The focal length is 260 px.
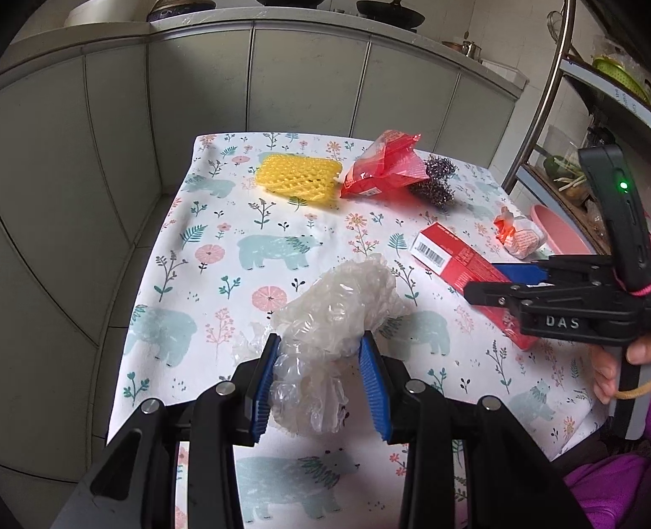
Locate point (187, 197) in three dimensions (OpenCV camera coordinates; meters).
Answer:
(-0.131, -0.066, 0.216)

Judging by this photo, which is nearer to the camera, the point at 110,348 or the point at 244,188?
the point at 244,188

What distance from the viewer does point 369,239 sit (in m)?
0.224

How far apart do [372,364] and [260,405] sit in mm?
44

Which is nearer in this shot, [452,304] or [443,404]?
[443,404]

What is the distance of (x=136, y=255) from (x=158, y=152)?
1.397 feet

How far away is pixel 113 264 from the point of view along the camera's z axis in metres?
0.568

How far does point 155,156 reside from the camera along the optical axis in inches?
31.52

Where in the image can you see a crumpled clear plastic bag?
(339, 308)

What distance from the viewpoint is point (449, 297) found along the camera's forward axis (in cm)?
19.3

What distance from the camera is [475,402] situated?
0.430 ft

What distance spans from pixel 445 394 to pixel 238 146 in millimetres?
353

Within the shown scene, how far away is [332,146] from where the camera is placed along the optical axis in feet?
1.130

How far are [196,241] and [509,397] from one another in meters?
0.268

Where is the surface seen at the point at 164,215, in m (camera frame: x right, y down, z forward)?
(-0.627, -0.199, 0.854)

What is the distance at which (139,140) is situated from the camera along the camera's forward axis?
2.110 ft

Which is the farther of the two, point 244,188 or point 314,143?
point 314,143

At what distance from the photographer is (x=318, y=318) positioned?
0.117 meters
